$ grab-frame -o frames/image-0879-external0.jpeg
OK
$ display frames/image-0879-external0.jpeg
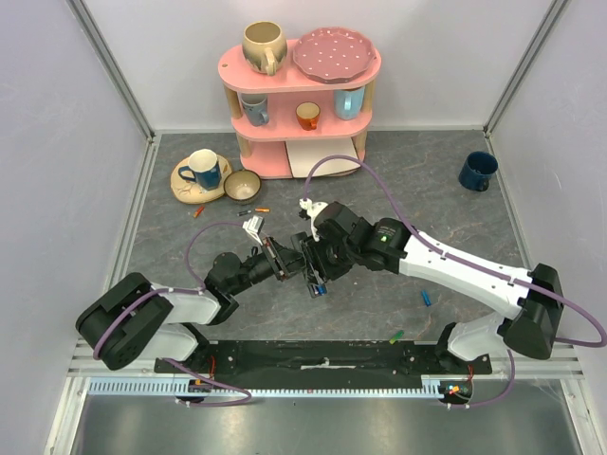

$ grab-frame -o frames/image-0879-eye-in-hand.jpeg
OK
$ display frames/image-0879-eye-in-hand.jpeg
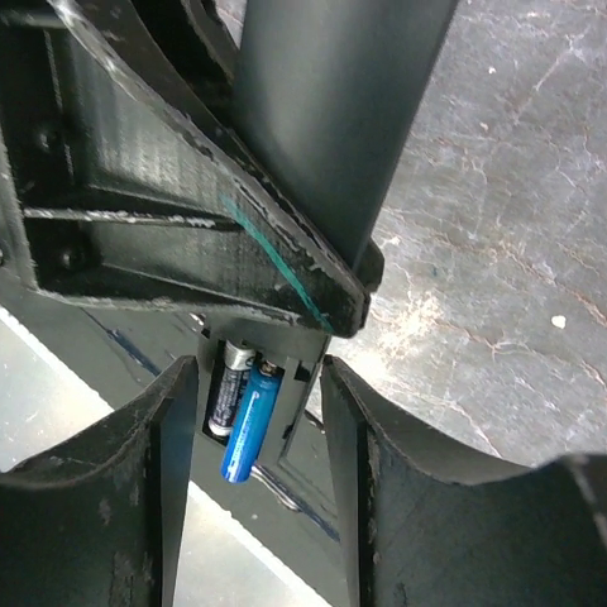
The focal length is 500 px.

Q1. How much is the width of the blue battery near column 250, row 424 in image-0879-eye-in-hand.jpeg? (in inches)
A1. 0.4 in

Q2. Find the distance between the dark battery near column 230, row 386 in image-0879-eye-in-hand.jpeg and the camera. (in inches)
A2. 5.9 in

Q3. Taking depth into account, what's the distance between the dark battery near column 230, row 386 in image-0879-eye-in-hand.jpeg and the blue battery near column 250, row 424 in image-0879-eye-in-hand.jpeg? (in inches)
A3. 0.5 in

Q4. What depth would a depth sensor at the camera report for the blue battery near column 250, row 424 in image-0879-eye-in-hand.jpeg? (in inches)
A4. 6.0 in

